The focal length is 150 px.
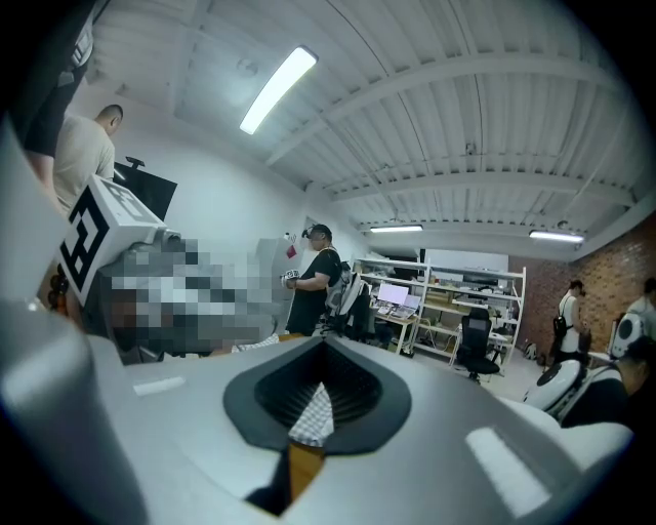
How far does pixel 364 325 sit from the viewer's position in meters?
2.02
